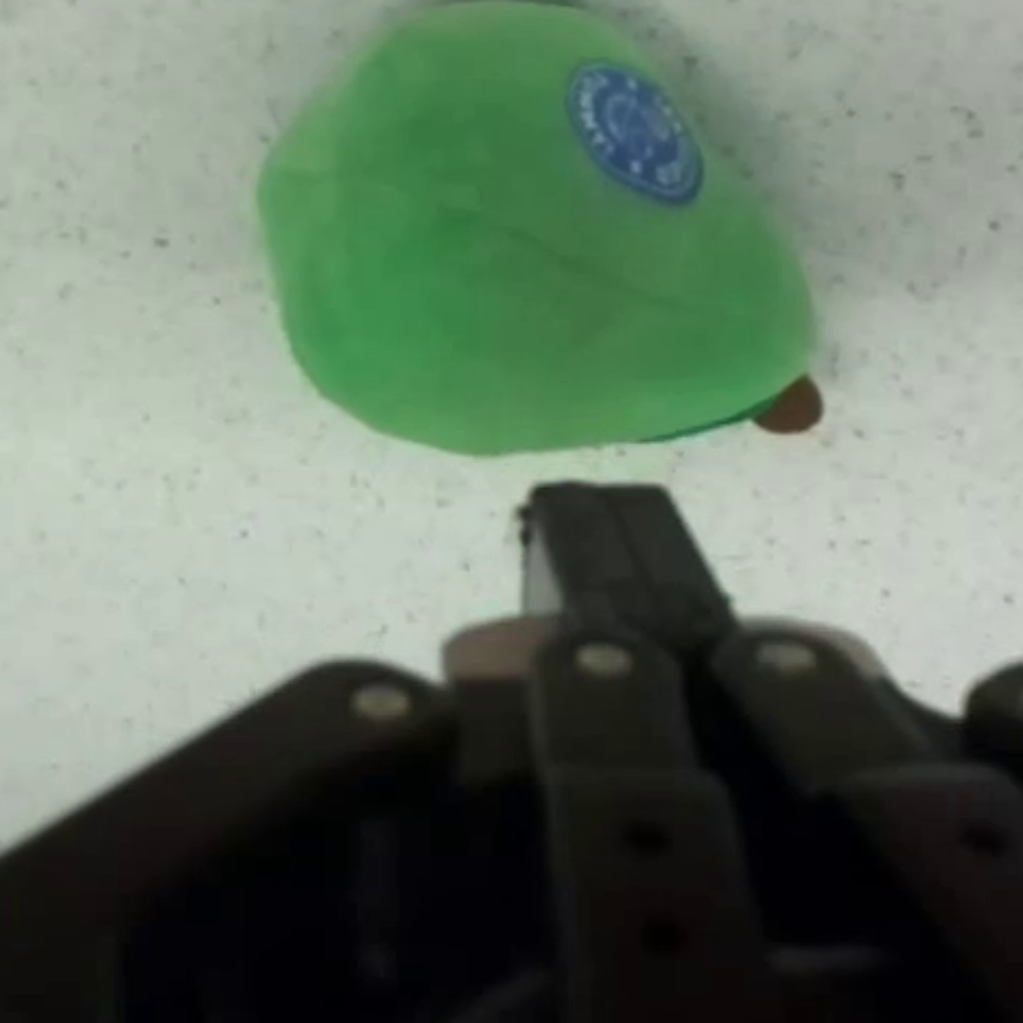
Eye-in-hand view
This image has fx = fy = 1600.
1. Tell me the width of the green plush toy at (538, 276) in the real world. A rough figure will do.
70 mm.
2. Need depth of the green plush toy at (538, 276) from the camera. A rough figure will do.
205 mm.
